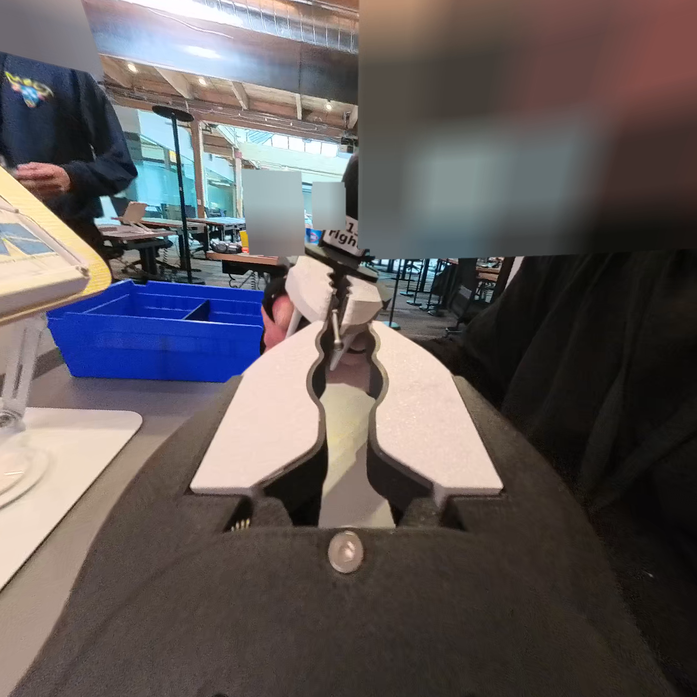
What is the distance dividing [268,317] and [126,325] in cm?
28.7

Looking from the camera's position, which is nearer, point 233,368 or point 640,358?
point 640,358

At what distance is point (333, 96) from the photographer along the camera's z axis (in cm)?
351.9

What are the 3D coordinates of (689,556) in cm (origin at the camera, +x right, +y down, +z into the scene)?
(20.2, 12.3, 17.3)

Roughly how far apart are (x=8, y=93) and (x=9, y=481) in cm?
139.7

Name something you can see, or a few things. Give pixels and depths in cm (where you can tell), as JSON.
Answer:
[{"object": "screw", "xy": [335, 327]}, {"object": "table", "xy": [113, 392], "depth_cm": 40.0}, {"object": "bin", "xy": [151, 339], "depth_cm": 40.4}]

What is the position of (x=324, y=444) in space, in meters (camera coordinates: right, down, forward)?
(-0.006, 0.024, 0.072)

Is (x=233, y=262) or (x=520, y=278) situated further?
(x=233, y=262)

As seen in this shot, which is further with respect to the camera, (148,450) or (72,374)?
(72,374)

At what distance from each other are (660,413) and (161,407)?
1.636ft

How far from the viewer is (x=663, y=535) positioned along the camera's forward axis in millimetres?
189

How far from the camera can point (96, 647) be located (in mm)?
39

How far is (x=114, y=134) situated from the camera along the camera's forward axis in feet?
3.609

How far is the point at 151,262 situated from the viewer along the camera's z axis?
3.414 metres

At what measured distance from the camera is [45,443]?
11.95 inches

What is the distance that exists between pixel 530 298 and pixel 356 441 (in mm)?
286

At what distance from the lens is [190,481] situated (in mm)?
64

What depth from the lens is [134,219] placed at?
312.6 cm
